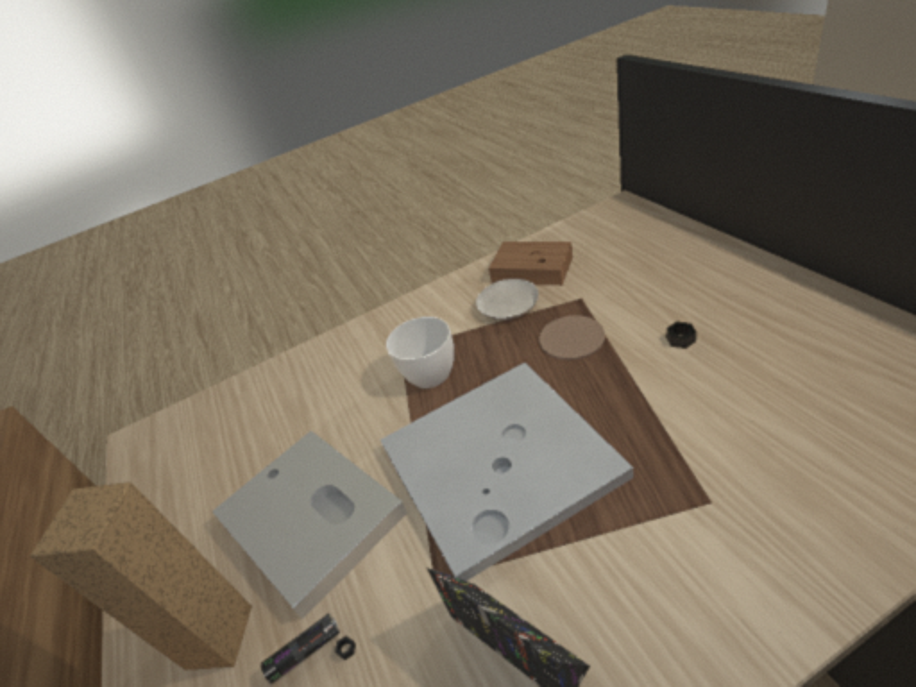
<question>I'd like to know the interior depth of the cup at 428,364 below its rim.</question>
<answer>0.064 metres</answer>
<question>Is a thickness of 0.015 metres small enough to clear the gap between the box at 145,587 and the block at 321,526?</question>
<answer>Yes</answer>
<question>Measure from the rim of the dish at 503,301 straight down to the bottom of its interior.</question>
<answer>0.012 metres</answer>
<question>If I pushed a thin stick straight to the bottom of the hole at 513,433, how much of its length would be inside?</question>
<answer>0.008 metres</answer>
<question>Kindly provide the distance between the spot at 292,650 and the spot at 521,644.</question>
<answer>0.221 metres</answer>
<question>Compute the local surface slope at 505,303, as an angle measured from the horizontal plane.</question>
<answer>0 deg</answer>
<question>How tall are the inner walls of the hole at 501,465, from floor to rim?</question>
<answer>0.017 metres</answer>
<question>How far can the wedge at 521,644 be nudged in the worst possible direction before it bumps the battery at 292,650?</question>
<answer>0.103 metres</answer>
